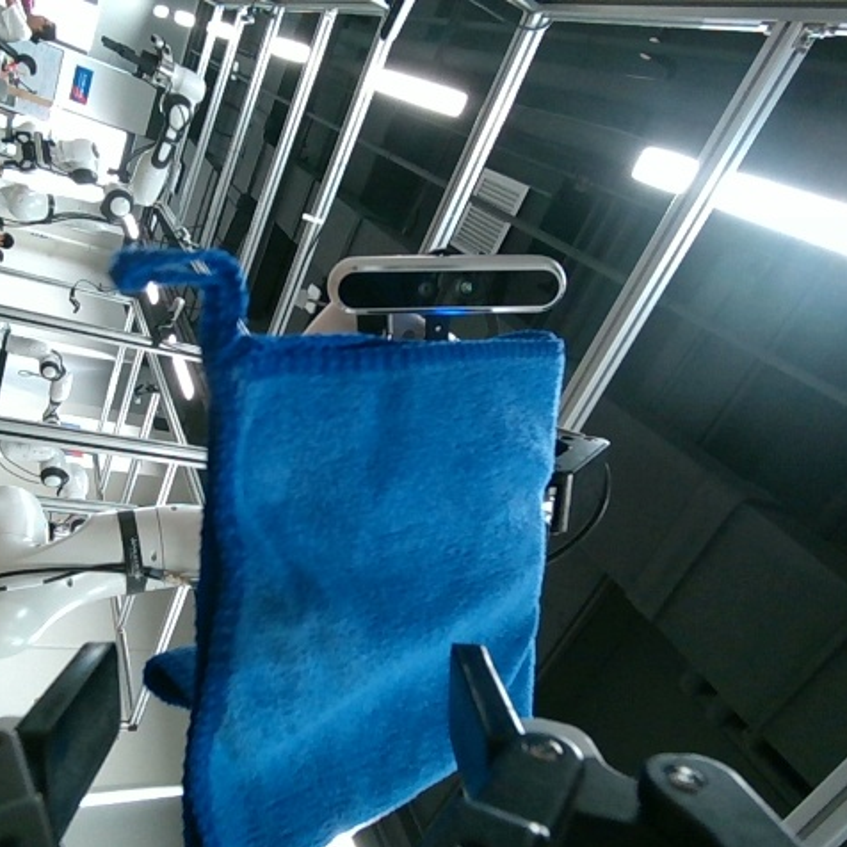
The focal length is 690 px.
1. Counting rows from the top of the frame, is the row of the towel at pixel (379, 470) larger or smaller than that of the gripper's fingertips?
smaller
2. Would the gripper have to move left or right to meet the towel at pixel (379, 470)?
right
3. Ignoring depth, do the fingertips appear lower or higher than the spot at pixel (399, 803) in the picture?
higher
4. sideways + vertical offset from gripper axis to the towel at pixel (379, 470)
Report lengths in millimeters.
right by 23 mm and up by 52 mm
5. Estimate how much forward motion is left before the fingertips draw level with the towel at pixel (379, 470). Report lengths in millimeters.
~15 mm
